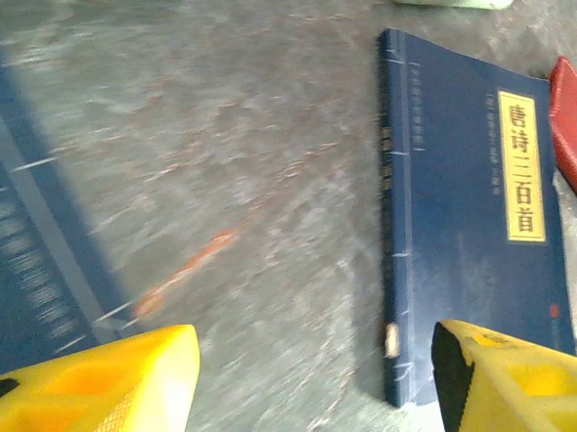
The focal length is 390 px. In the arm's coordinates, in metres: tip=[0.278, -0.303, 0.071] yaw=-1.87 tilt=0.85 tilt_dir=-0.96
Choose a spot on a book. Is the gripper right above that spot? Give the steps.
Book: at (472, 233)
Going straight down, the gripper lands at: (224, 318)
Error right in the picture ≈ 0.133 m
Error up in the picture ≈ 0.036 m
Picture right, in the arm's axes = (cos(yaw), sin(yaw)) = (cos(-1.87), sin(-1.87)) = (-0.295, -0.956)
Picture up, in the arm's axes = (-sin(yaw), cos(yaw)) = (0.956, -0.295)
Move = error right × picture right + error up × picture up = 0.133 × (-0.295, -0.956) + 0.036 × (0.956, -0.295) = (-0.005, -0.138) m
New position = tip + move = (0.278, -0.303) + (-0.005, -0.138) = (0.273, -0.441) m
Distance to move = √((-0.005)² + (-0.138)²) = 0.138 m
Lined up (within 0.02 m)? 0.138 ≥ 0.02, so no
